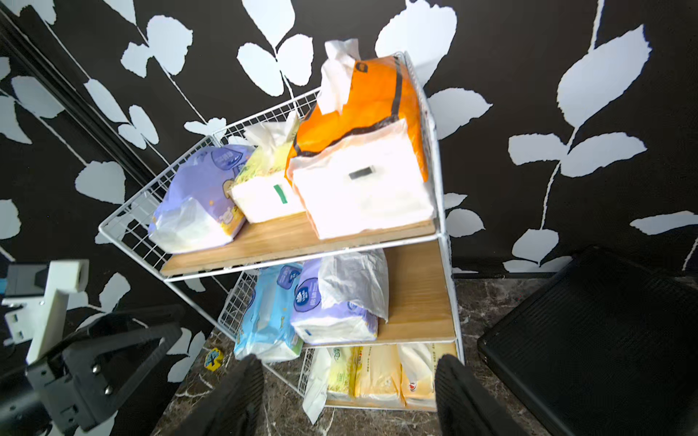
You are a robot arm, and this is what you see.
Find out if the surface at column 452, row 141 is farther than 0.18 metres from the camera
Yes
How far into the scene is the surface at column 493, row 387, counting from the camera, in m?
0.424
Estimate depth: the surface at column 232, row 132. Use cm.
51.3
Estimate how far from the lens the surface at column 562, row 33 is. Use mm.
293
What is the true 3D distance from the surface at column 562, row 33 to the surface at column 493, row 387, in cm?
49.7
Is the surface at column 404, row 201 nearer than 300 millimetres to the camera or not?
Yes
